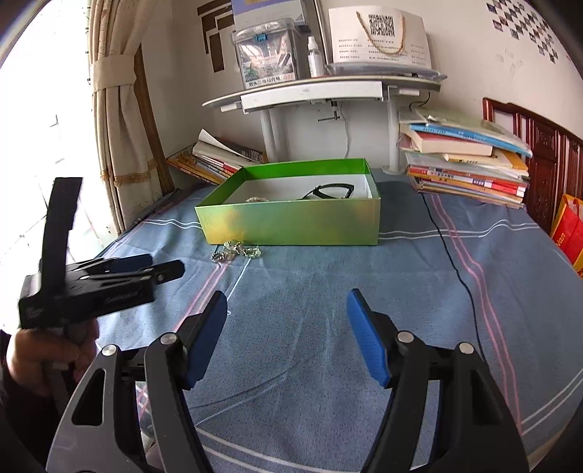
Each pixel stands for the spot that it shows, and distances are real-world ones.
point (461, 152) / point (313, 365) distance - 16.9 inches
measured depth of point (390, 368) - 2.5 inches
point (306, 245) vs point (384, 336) nearer - point (384, 336)
point (432, 74) depth - 10.3 inches
